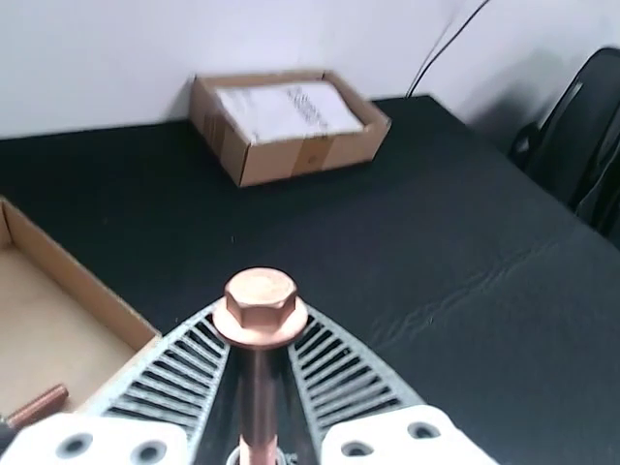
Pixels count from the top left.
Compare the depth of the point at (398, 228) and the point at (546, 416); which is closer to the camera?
the point at (546, 416)

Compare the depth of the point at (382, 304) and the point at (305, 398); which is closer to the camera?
the point at (305, 398)

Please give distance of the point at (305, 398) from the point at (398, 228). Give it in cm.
about 47.8 cm

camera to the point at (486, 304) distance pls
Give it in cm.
about 49.0 cm

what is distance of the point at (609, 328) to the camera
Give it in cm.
about 51.7 cm

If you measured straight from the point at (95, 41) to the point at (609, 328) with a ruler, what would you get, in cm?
about 65.4 cm

